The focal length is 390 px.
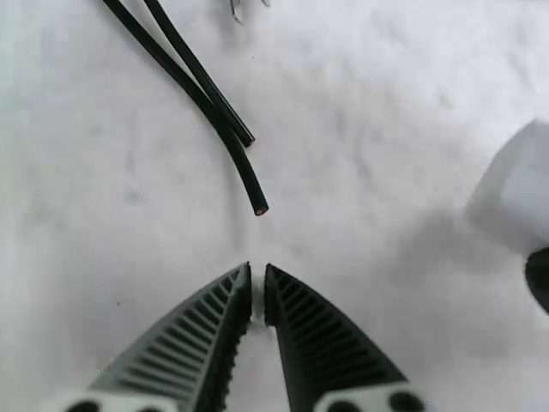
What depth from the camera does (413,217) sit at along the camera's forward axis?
6.19 inches

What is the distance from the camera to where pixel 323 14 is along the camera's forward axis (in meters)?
0.168

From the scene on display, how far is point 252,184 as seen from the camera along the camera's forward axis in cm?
15.2

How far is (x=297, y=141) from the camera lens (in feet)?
0.533

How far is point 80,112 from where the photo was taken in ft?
0.551

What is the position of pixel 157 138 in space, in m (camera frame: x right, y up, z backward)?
(-0.046, 0.027, -0.165)

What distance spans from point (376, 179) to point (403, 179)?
1.1 cm

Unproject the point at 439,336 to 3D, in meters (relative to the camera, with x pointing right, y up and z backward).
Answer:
(0.067, -0.052, -0.152)

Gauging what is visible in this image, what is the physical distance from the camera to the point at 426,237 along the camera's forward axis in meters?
0.156

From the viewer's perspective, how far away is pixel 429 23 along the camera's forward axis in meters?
0.165

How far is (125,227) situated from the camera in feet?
0.531

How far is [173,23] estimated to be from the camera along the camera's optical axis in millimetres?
169

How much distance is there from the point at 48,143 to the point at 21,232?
0.039m

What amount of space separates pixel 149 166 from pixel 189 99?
0.108 feet

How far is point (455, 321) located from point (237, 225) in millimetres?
94

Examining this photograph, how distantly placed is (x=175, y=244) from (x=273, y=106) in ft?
0.232

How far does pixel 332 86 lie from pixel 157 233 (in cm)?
9.6

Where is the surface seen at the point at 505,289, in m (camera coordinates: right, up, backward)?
(0.093, -0.034, -0.152)
